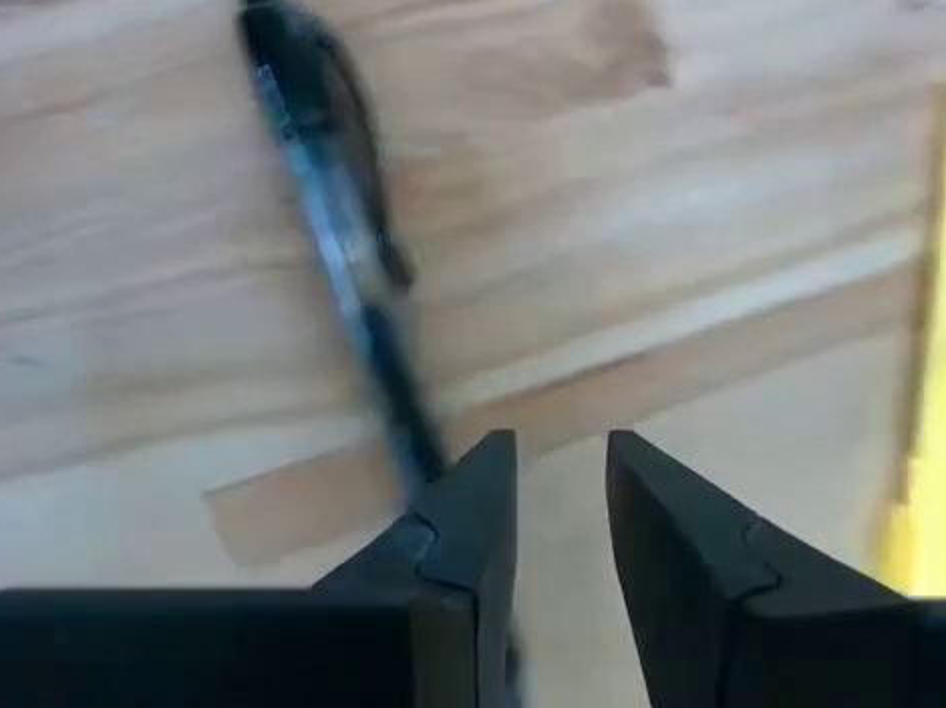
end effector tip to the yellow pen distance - 0.081 m
